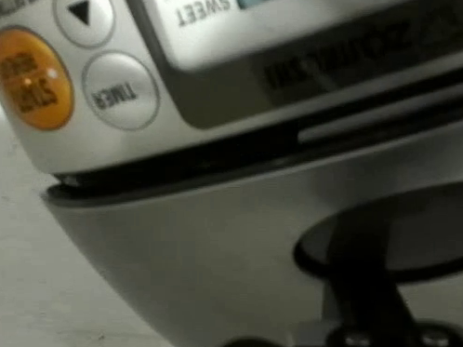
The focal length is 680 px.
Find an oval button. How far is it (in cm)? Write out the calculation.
Location: (33, 83)
Endpoints: (10, 28), (53, 130)
Size in the image = sqrt((53 - 10)^2 + (130 - 28)^2) = 111 px
True size: about 2.6 cm
Distance = focal length * true size / size in the image = 680 * 2.6 / 111 = 15.9 cm
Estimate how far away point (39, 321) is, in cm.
70.1
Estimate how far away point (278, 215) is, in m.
0.16
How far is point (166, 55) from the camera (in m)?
0.15
